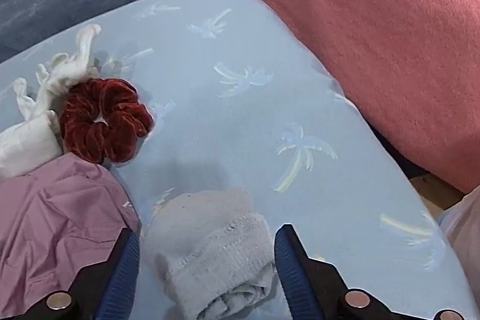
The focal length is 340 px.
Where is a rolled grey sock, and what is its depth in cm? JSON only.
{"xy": [220, 262], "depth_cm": 13.0}
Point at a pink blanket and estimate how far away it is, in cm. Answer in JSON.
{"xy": [420, 9], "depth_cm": 25.7}
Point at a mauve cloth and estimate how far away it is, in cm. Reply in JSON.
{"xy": [54, 219], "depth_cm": 18.6}
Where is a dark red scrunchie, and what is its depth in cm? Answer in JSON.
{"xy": [105, 126], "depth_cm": 22.3}
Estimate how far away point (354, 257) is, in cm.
15.8
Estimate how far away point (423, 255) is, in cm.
14.7
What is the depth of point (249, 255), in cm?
13.0
